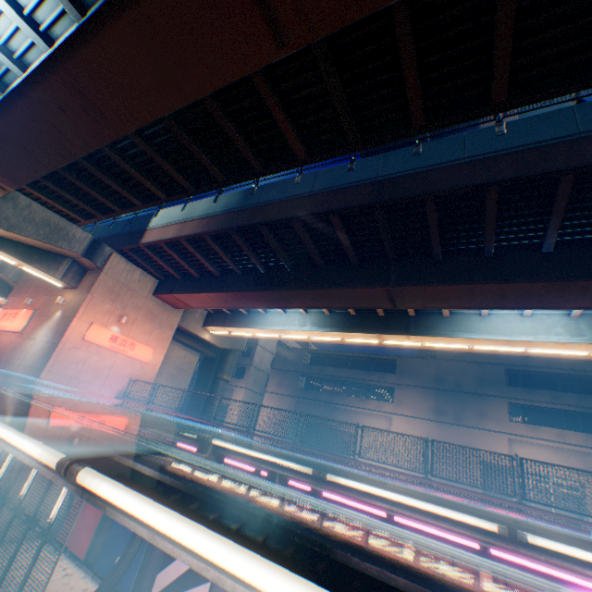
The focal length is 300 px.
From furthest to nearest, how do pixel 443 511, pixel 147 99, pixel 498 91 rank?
1. pixel 147 99
2. pixel 498 91
3. pixel 443 511

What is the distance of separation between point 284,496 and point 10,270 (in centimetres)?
3034

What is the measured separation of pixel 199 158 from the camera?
10.5 meters

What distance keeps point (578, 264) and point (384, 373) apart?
79.3 feet

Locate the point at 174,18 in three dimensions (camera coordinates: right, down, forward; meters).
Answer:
(-2.33, -5.32, 5.67)

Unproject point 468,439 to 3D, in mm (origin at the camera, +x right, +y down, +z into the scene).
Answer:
(15199, 12672, 26078)

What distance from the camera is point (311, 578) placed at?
1133mm

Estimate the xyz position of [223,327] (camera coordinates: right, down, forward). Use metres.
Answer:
(-5.87, 2.58, 23.94)

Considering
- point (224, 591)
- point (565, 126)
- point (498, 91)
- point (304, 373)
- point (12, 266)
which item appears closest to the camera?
point (498, 91)

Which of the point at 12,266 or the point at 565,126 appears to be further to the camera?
the point at 12,266

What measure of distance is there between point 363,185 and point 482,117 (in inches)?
175

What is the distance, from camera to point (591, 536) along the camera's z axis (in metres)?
7.48

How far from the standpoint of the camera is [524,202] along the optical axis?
9422mm

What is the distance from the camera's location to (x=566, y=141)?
330 inches

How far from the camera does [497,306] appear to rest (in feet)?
39.5

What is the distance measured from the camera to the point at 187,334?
25156 millimetres

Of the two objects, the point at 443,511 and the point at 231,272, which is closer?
the point at 443,511

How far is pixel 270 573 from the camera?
984 millimetres

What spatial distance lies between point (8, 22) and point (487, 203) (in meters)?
14.7

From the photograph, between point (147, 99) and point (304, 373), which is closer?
point (147, 99)

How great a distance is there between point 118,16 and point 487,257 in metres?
12.8

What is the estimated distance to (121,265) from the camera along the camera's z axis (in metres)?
18.8

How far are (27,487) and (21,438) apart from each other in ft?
48.4
